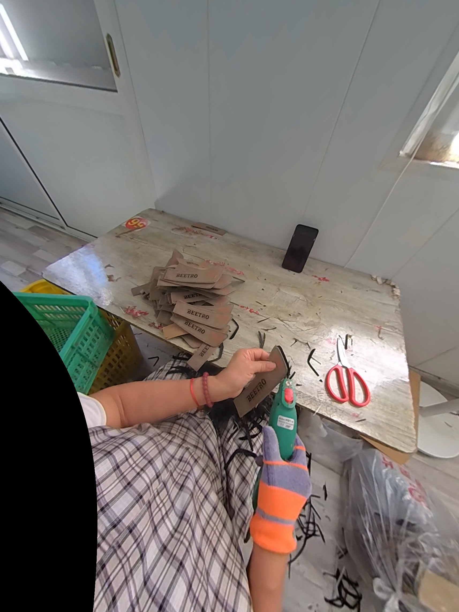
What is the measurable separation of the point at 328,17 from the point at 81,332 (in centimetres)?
140.4

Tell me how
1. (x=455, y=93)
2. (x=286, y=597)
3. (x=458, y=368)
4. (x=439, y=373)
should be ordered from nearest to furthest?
(x=455, y=93), (x=286, y=597), (x=458, y=368), (x=439, y=373)

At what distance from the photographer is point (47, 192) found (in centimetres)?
196.6

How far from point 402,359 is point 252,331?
441 mm

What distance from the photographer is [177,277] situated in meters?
0.54

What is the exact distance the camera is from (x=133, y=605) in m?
0.16

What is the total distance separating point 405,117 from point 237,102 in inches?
30.74

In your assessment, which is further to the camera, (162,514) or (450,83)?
(450,83)

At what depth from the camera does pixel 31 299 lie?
23.56 inches

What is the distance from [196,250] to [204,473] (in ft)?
2.47

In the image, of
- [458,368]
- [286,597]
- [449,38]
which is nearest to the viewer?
[449,38]

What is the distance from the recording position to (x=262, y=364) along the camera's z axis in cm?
37.6

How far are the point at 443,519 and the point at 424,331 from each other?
0.68 meters

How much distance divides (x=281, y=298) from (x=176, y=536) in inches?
23.78

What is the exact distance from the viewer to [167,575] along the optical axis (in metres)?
0.18

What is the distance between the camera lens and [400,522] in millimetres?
597

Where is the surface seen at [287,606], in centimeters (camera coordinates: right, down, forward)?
(18.4, 95.1, 61.4)

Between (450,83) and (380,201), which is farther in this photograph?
(380,201)

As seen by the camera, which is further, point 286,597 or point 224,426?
point 286,597

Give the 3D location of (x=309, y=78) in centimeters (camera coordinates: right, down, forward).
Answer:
(39.3, -111.8, 95.0)

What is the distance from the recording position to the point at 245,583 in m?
0.23

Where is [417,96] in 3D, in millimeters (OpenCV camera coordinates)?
(451, -503, 466)

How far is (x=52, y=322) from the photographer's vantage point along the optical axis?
2.352 ft
